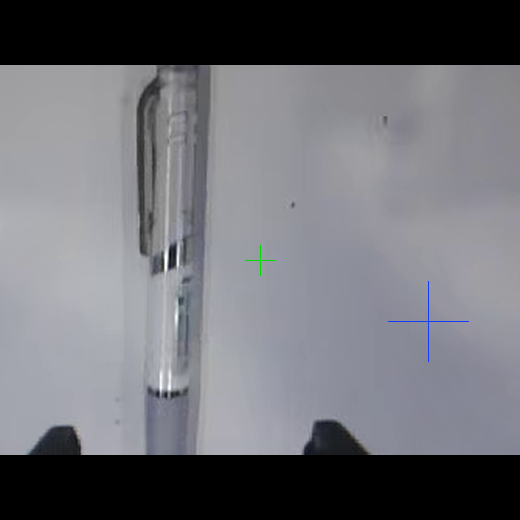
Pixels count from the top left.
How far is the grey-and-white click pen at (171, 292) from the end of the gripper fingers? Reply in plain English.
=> roughly 9 centimetres
